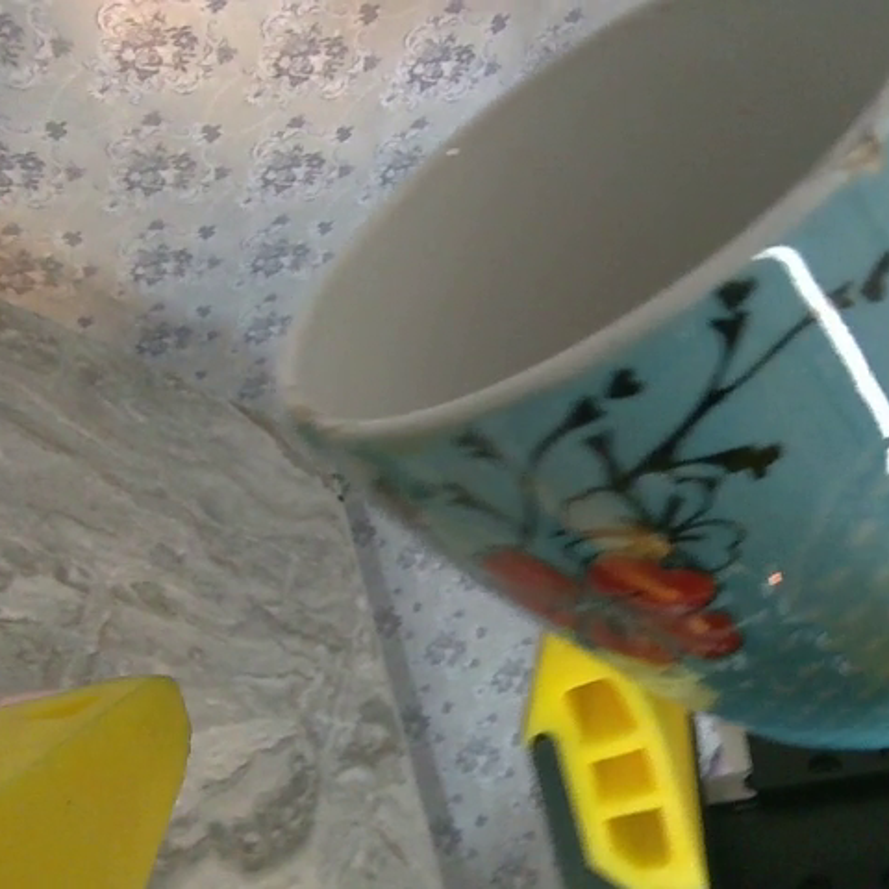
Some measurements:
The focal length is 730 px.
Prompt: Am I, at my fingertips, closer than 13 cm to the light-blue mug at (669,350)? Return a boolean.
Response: true

